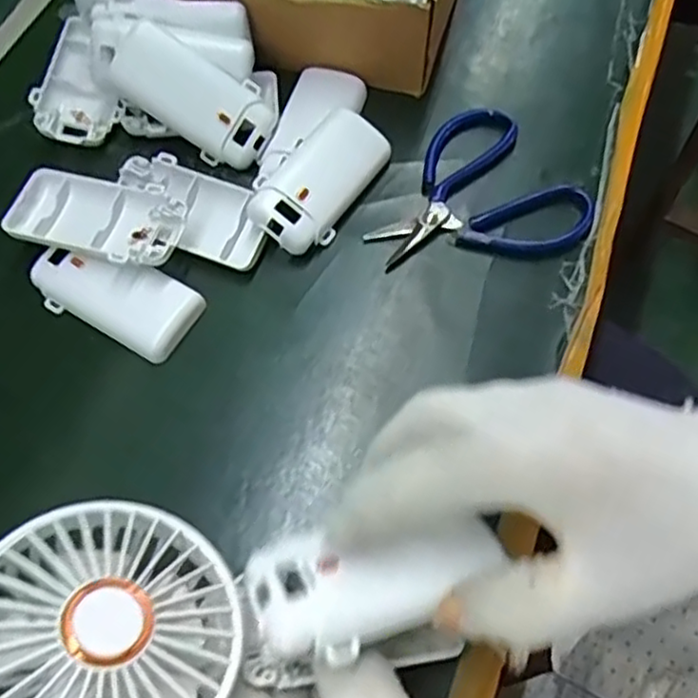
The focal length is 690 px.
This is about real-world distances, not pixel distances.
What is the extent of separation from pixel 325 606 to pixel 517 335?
0.604ft

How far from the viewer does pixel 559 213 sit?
39.4 cm

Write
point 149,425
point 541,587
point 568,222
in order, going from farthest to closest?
point 568,222
point 149,425
point 541,587

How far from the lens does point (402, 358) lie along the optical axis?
359mm

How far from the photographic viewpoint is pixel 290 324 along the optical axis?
372 mm

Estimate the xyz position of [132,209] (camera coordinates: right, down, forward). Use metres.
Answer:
(-0.120, -0.077, 0.380)

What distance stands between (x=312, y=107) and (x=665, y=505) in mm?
305

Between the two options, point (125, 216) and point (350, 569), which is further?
point (125, 216)

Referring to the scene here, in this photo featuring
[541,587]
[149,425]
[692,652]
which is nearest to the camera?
[541,587]

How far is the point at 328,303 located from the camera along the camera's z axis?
37.7cm

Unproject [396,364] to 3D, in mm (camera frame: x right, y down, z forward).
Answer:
(24, 8, 358)

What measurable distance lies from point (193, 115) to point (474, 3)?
8.26 inches

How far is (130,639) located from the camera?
214mm

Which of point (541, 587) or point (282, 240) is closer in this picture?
point (541, 587)

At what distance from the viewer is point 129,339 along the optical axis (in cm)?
36.4

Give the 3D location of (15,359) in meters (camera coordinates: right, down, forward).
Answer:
(-0.179, 0.006, 0.370)

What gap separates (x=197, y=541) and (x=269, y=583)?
0.107 ft

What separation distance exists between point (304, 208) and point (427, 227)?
70 mm

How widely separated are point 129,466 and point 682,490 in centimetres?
25.2

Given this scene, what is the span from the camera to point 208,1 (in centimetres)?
39.5

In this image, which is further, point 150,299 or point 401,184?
point 401,184

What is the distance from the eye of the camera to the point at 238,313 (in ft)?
1.23

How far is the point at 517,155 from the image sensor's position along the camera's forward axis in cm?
41.5
